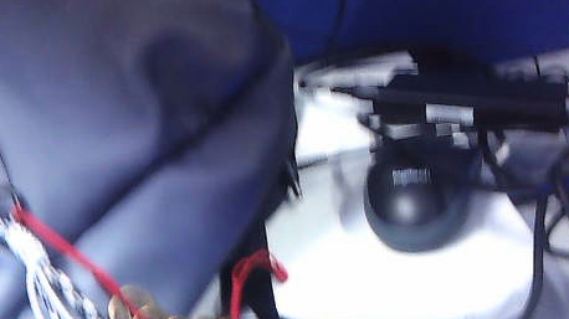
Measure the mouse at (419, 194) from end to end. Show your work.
Actual size ≈ 5.5 cm
Opposite edges: (365, 181), (467, 206)
Apparent size = √((467 - 365)² + (206 - 181)²) = 105 px
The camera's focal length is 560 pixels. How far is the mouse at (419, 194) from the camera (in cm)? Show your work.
Depth = focal length × actual size / apparent size = 560 × 5.5 / 105 = 29.3 cm
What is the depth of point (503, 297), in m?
0.259
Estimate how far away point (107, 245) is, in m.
0.260
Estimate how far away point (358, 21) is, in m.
0.656
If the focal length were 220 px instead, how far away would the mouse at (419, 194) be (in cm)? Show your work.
Depth = focal length × actual size / apparent size = 220 × 5.5 / 105 = 11.5 cm
